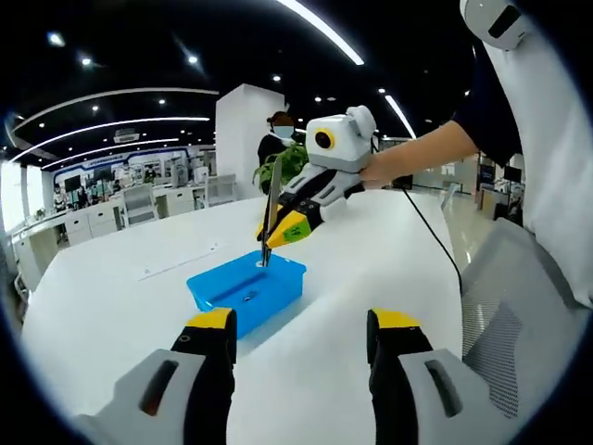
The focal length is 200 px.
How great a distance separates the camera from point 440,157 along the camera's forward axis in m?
0.235

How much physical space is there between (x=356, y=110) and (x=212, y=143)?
6.549 meters

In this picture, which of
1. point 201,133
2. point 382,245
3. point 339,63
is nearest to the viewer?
point 382,245

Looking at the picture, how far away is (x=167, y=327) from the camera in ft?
0.697

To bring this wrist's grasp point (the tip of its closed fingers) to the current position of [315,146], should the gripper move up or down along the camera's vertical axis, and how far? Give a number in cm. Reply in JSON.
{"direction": "up", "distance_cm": 15.4}

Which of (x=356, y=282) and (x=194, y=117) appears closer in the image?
(x=356, y=282)

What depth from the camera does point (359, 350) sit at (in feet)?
0.648

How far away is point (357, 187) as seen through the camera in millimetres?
227

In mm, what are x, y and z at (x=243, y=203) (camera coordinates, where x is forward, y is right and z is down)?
(1176, -354, -121)

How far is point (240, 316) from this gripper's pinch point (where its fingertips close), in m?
0.137

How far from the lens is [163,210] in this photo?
2176 mm

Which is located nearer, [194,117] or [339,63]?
[339,63]

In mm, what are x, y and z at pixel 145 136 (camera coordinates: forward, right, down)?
(3997, -4607, -2556)

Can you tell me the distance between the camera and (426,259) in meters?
0.414

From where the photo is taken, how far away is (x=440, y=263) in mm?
381

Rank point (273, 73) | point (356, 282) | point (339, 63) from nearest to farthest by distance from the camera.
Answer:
point (356, 282), point (339, 63), point (273, 73)

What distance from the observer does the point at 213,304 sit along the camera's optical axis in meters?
0.279

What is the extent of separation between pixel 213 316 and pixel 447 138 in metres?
0.356

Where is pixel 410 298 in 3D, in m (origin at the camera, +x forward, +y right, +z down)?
(0.285, 0.192, 0.131)

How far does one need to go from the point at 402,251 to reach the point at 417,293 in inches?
7.42

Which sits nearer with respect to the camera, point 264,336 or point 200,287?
point 264,336

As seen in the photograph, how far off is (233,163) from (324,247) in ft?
10.478

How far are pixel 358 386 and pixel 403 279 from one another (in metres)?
0.251

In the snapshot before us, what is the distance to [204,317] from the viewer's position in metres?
0.086

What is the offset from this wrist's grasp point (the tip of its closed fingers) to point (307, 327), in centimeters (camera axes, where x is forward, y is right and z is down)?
(13.0, 0.6, 8.8)

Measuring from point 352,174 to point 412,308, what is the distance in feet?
0.767

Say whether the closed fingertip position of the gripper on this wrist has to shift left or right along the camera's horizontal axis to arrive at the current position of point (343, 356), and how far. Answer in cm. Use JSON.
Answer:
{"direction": "right", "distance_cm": 4.8}
